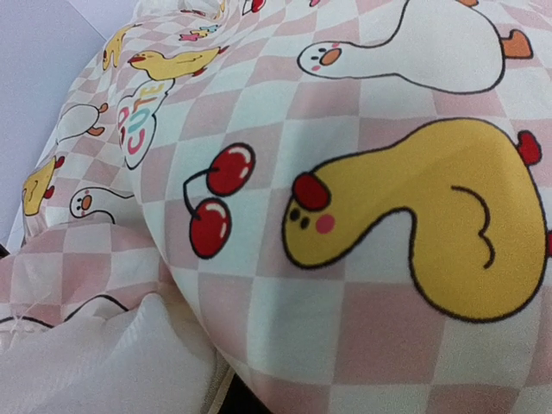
Comparing the yellow duck at [448, 224] with the spot at [109, 15], the object at greater depth is the spot at [109, 15].
Measured point to point, the yellow duck at [448, 224] and the spot at [252, 178] are 4.4 cm apart.
The spot at [366, 98] and the spot at [109, 15] are 70.5 cm apart.
In this image, the depth of the spot at [366, 98] is roughly 6.5 cm.
Along the camera's viewing axis, the spot at [329, 154] is 6.2 cm out.
A straight line from the spot at [216, 368] to the spot at [329, 154] would be 6.6 cm long.
The extra depth of the spot at [140, 164] over the spot at [252, 178] is 2.3 cm.
The picture puts the spot at [216, 368] at a depth of 7.6 cm.
